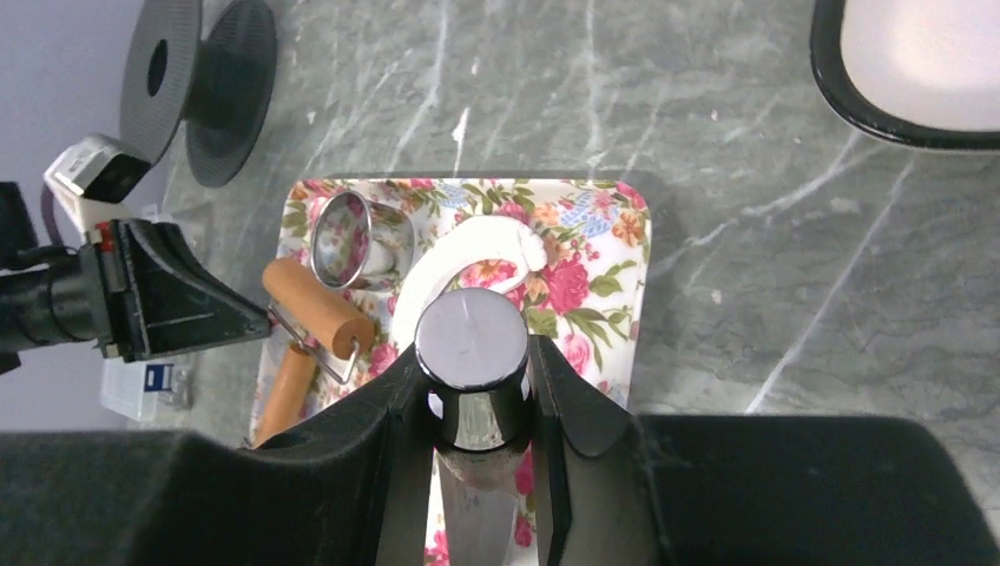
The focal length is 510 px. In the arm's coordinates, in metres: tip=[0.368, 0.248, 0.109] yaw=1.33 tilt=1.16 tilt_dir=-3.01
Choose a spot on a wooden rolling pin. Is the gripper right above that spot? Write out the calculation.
Wooden rolling pin: at (335, 323)
Spot straight below the gripper: (641, 348)
Error right in the image: about -0.184 m
Error up in the image: about 0.018 m
Image right, in the arm's axes = (cos(yaw), sin(yaw)) = (cos(1.33), sin(1.33)) = (0.238, 0.971)
Image up, in the arm's axes = (-sin(yaw), cos(yaw)) = (-0.971, 0.238)
Move = error right * image right + error up * image up = -0.184 * (0.238, 0.971) + 0.018 * (-0.971, 0.238) = (-0.061, -0.174) m
Target = tip + move = (0.368, 0.248) + (-0.061, -0.174) = (0.307, 0.074) m
Length of the move = sqrt((-0.061)^2 + (-0.174)^2) = 0.184 m
Lined up (within 0.02 m)? 0.184 >= 0.02, so no
